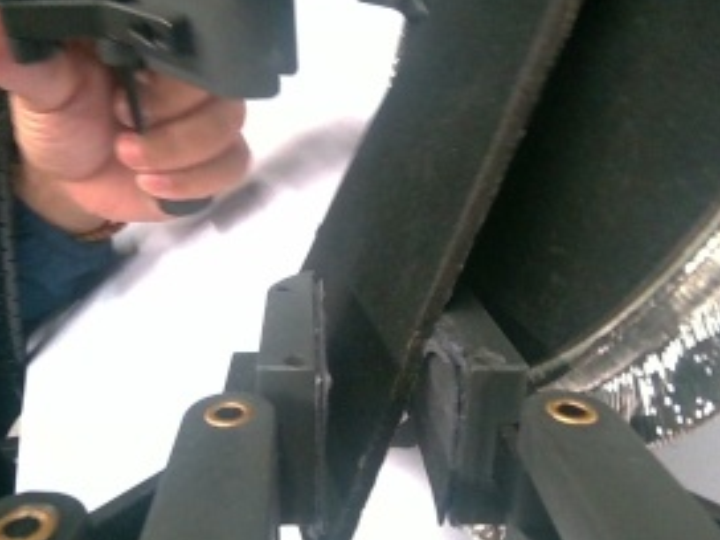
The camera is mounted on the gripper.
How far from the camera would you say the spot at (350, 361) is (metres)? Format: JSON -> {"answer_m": 0.095}
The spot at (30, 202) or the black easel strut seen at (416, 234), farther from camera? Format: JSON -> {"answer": "spot at (30, 202)"}
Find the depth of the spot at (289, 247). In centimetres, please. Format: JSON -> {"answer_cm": 21.5}
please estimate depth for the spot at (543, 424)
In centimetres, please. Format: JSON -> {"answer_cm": 6.7}
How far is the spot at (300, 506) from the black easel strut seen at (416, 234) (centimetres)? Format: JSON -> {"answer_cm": 4.2}
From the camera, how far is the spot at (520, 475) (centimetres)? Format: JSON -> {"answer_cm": 7.1}
